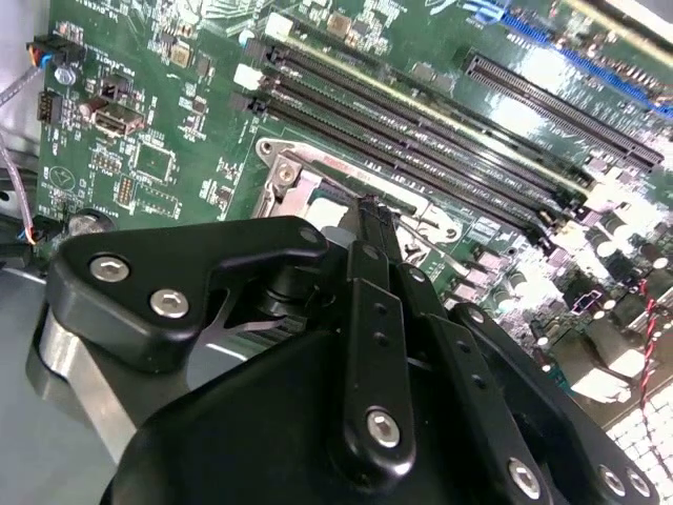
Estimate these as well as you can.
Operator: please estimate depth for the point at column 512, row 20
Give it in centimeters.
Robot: 14.2 cm
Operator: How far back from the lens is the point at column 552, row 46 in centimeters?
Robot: 14.7 cm
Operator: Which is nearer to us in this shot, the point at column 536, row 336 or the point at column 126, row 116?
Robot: The point at column 126, row 116
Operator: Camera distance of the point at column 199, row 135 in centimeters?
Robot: 18.2 cm
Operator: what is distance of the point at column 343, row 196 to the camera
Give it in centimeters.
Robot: 18.8 cm
